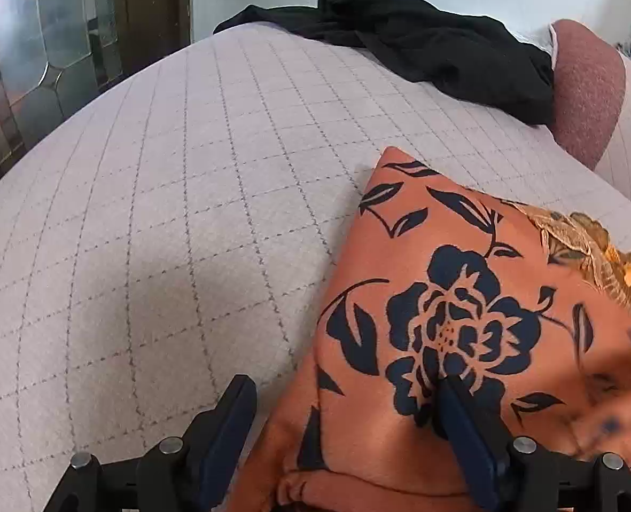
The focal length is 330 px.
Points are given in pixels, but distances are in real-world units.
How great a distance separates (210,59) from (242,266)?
307mm

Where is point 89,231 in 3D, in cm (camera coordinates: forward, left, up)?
(15.0, 12.6, 1.7)

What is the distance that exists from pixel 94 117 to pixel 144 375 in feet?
0.85

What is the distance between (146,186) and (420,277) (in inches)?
6.31

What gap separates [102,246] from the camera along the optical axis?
0.14 meters

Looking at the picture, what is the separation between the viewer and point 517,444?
0.200 feet

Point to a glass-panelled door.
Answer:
[24, 50]

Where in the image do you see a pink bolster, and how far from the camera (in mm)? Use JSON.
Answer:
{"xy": [586, 88], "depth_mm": 296}

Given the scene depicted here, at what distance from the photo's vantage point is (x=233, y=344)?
12.2cm

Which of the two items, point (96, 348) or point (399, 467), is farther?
point (96, 348)

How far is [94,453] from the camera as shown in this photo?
8.6 centimetres

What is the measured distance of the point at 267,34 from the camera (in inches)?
14.98

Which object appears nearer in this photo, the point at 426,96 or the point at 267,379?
the point at 267,379

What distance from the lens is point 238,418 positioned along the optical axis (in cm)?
8.9

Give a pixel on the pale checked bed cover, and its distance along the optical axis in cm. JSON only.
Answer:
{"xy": [132, 248], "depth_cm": 14.6}

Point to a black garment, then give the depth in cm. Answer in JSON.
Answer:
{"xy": [426, 50], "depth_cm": 29.5}

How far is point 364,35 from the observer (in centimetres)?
34.3

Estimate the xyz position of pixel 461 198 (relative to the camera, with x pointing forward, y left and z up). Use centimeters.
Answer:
(15.0, -7.2, 3.0)

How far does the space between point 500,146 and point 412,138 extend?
97 millimetres

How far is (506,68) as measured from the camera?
0.28 metres

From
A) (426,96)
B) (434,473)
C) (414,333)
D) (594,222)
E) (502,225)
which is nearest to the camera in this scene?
(434,473)
